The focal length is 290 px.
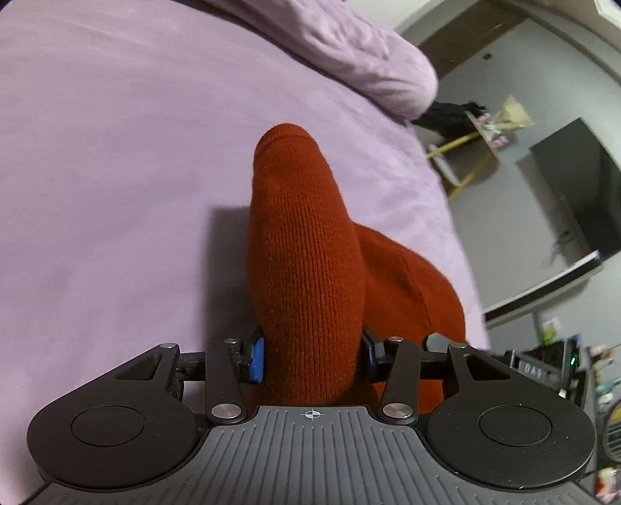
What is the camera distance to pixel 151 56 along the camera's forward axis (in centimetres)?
27.9

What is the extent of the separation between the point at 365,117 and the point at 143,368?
2.201 feet

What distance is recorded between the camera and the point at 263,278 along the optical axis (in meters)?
0.13

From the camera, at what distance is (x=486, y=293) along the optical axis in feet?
5.42

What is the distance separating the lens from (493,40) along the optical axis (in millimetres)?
1915

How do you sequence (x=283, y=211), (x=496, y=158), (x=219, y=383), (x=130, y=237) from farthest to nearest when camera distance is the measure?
1. (x=496, y=158)
2. (x=130, y=237)
3. (x=283, y=211)
4. (x=219, y=383)

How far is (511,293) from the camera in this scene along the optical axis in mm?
1513

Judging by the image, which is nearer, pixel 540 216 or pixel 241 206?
pixel 241 206

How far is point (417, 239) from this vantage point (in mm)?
482

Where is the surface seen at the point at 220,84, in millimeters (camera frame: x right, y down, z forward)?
(-127, -241, 340)

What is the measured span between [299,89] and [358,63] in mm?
261

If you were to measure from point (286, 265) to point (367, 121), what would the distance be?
1.958 ft

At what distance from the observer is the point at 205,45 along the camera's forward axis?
36.4cm

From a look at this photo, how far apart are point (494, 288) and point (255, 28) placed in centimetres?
188.5

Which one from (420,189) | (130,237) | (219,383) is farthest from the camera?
(420,189)

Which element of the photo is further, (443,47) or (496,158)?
(443,47)

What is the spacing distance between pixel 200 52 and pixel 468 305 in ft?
2.19

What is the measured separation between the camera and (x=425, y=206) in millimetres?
578

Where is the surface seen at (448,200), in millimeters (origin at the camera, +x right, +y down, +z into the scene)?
(1089, -447, 2078)

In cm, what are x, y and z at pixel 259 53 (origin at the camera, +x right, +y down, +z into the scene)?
(-10.0, -39.9, 46.0)

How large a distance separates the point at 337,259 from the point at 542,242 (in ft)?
6.37

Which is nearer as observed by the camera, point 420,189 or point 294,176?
point 294,176

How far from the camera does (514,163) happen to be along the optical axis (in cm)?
167.0
